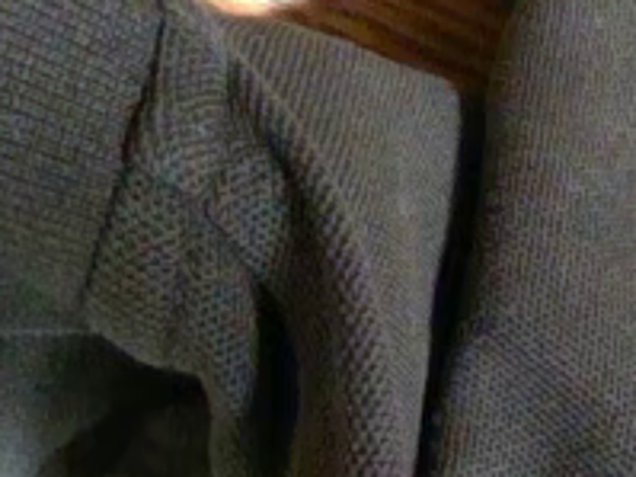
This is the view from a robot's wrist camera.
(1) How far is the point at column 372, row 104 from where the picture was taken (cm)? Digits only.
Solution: 13.9
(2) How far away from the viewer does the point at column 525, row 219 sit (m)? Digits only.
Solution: 0.144
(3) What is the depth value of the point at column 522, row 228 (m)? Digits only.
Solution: 0.143
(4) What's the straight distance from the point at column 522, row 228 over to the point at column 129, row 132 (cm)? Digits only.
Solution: 5.4
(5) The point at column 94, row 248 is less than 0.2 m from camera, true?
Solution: yes
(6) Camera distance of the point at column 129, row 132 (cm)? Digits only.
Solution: 12.1
